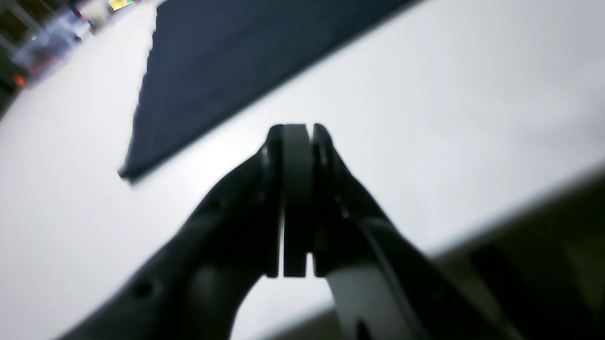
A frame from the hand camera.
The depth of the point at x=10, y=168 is twenty-two inches.
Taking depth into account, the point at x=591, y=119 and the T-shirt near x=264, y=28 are twelve inches apart.
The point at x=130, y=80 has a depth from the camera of twenty inches.
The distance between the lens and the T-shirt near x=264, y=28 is fifteen inches.
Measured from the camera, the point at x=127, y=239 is ten inches away.
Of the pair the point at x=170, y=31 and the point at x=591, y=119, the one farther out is the point at x=170, y=31.
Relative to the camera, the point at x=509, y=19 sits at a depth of eight inches.
